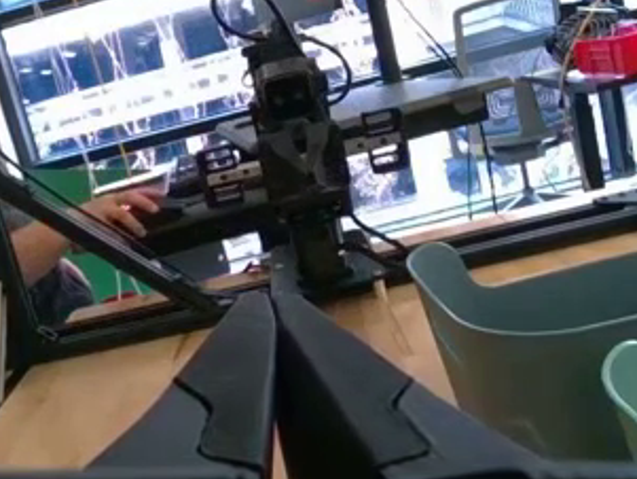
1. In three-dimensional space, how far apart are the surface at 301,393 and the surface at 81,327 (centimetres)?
78.2 cm
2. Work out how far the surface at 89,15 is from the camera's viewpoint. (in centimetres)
339.6 cm
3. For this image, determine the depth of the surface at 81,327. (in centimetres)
80.8 cm
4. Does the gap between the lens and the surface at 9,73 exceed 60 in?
Yes
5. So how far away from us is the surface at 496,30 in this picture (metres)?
3.262 m
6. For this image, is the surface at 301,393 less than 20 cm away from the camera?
Yes
